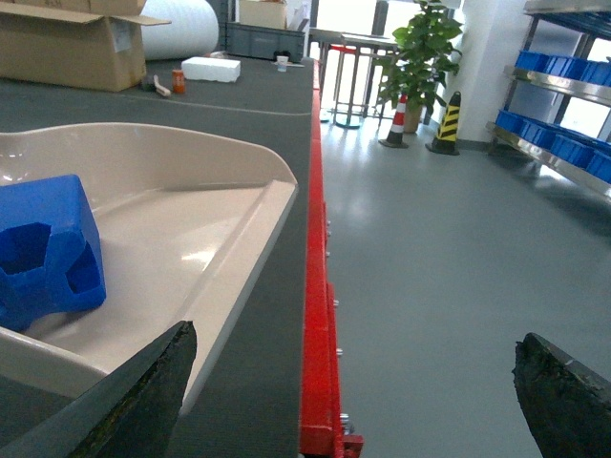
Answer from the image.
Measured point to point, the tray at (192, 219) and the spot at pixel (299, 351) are 209 millimeters apart.
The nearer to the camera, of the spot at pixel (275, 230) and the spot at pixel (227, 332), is the spot at pixel (227, 332).
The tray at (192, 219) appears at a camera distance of 296 millimeters.
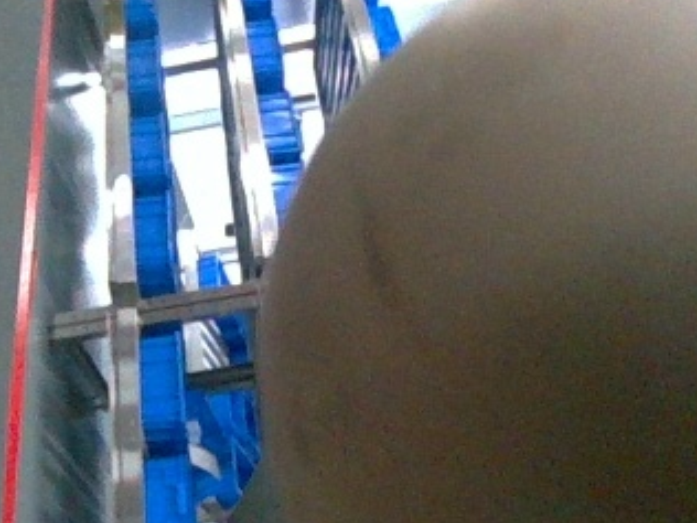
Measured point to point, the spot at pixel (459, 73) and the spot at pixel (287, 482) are 33 millimeters apart.
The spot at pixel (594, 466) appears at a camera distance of 53 millimeters.
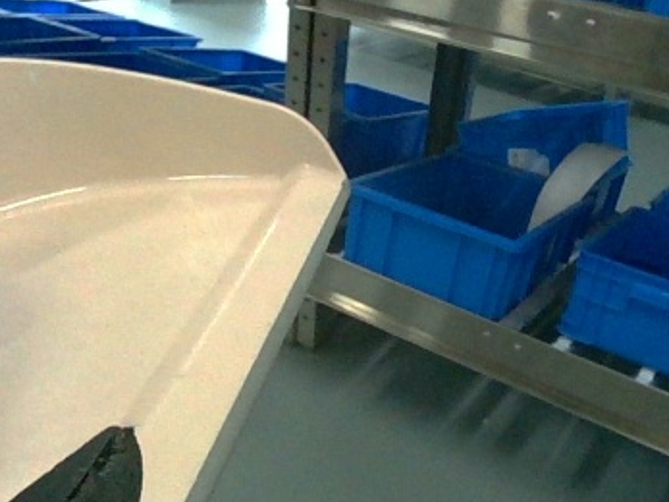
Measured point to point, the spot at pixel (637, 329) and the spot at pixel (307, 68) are 796 millimeters apart.
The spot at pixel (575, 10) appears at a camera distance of 1060 millimeters.
